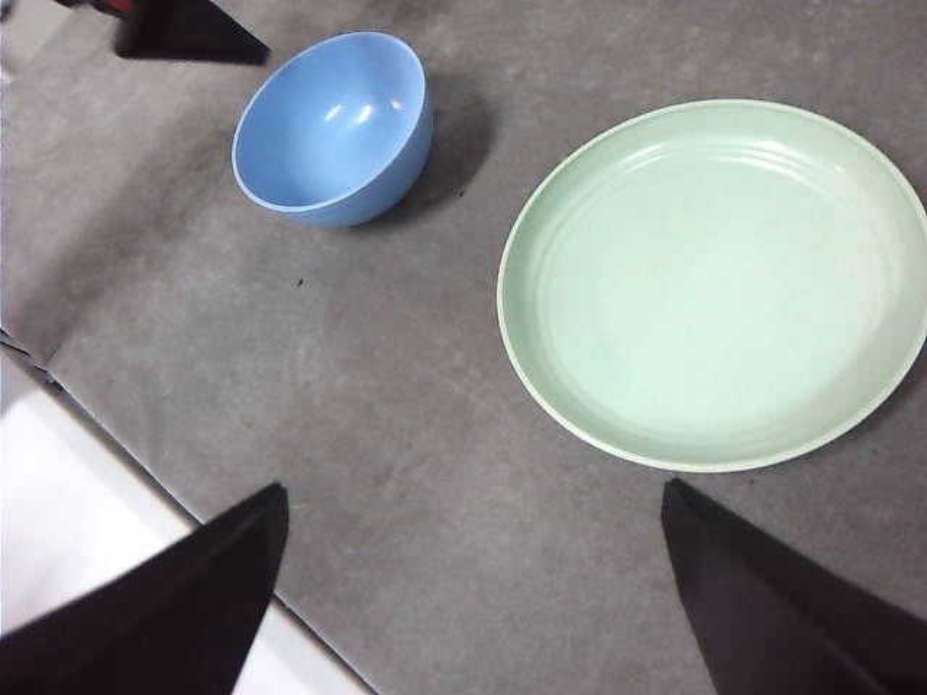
> How far from the tips of my gripper is the green plate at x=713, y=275 (inches)? Just the number.
10.0
> Which way is the blue bowl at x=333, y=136 from the hand, and how far along each of the hand's axes (inches)? Just the number. Use signs: + is left and down and forward.
[+4.0, -1.6, +15.4]
